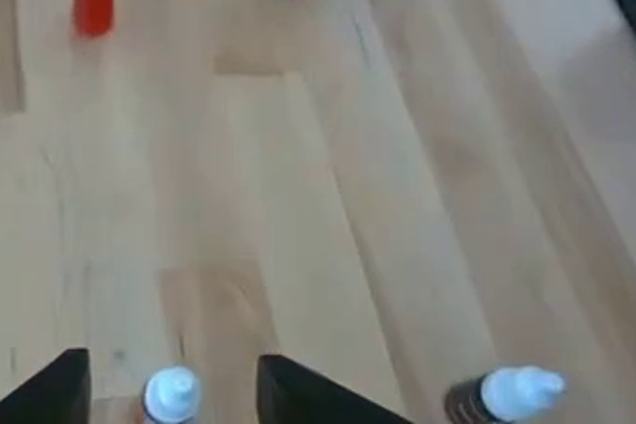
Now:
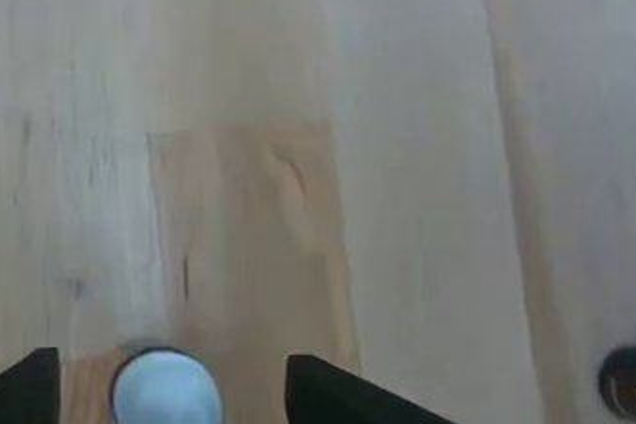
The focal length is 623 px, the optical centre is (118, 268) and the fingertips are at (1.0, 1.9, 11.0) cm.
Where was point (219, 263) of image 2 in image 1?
[201, 341]
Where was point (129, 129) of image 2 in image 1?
[145, 268]
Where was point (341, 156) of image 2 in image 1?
[266, 278]
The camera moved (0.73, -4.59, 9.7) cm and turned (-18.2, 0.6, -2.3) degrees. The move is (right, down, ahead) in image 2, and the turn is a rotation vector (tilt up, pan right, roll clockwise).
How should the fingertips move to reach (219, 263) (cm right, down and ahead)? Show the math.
Match in image 1: (201, 341)
Lens distortion: small
Corrected for the turn = (201, 341) rotated by (18.2, -0.6, 2.3) degrees = (196, 144)
Parallax in y = 144 − 263 = -119 px
Pixels from centre = 144 − 268 = -124 px
Depth = (focal length × move down − pixels from centre × move ahead) ÷ parallax = (623 × (-4.59) − (-124) × 9.7) ÷ (-119) = (-2859.57 − (-1202.8)) ÷ (-119) = -1656.77 ÷ (-119) = 13.9 cm
Right of the camera = (x − centre x) × depth ÷ focal length = (219 − 118) × 13.9 ÷ 623 = 2.3 cm
Down from the camera = (y − centre y) × depth ÷ focal length = (263 − 268) × 13.9 ÷ 623 = -0.1 cm
From the fingertips = (right, down, depth) − fingertips = (2.3, -0.1, 13.9) − (1.0, 1.9, 11.0) = (1.3, -2.0, 2.9) cm
Is that point where the fingertips would close? no
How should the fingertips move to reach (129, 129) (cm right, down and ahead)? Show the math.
Match in image 1: (145, 268)
Lens distortion: small
Corrected for the turn = (145, 268) rotated by (18.2, -0.6, 2.3) degrees = (144, 64)
Parallax in y = 64 − 129 = -65 px
Pixels from centre = 64 − 268 = -204 px
Depth = (focal length × move down − pixels from centre × move ahead) ÷ parallax = (623 × (-4.59) − (-204) × 9.7) ÷ (-65) = (-2859.57 − (-1978.8)) ÷ (-65) = -880.77 ÷ (-65) = 13.6 cm
Right of the camera = (x − centre x) × depth ÷ focal length = (129 − 118) × 13.6 ÷ 623 = 0.2 cm
Down from the camera = (y − centre y) × depth ÷ focal length = (129 − 268) × 13.6 ÷ 623 = -3.0 cm
From the fingertips = (right, down, depth) − fingertips = (0.2, -3.0, 13.6) − (1.0, 1.9, 11.0) = (-0.8, -4.9, 2.6) cm
Is that point where the fingertips would close? no
